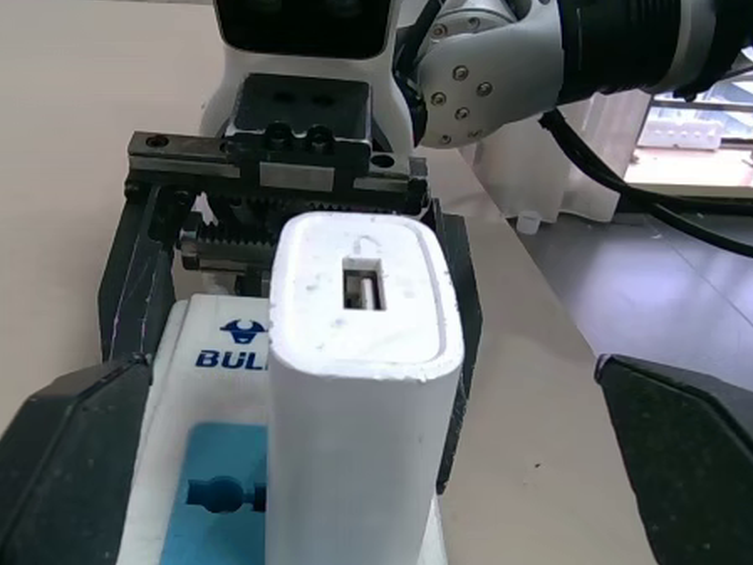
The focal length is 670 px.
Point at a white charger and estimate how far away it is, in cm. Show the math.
Pixel: (366, 326)
Edge pixels: (271, 409), (450, 414)
Span in the image = √((450 - 271)² + (414 - 409)²) = 179 px
Physical span ≈ 2.3 cm
Distance = focal length × physical span / span in the image = 670 × 2.3 / 179 = 8.6 cm
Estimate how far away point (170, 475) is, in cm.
12.1
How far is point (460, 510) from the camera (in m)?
0.16
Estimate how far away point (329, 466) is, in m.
0.09
